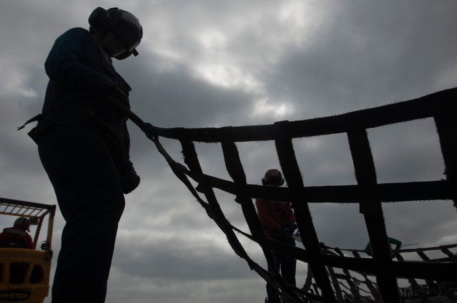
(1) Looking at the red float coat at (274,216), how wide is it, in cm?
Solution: 40.9 centimetres
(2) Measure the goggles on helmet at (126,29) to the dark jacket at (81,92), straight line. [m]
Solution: 0.623 metres
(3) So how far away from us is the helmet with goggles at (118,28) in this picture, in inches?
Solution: 107.8 inches
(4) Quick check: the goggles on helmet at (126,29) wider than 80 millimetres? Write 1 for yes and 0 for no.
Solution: 1
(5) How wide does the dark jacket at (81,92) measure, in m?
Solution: 0.496 metres
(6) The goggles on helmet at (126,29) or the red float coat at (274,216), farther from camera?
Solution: the red float coat
